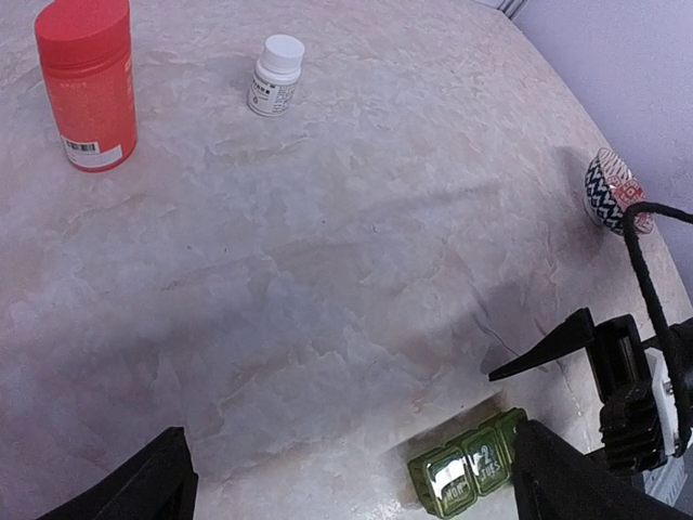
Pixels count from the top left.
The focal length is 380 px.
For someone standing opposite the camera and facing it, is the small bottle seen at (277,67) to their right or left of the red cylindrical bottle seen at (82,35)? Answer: left
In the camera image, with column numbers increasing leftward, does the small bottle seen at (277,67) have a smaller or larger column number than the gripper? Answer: larger
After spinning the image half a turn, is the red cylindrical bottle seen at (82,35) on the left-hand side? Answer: no
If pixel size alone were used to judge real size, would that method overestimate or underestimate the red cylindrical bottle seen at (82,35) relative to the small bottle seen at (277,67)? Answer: overestimate
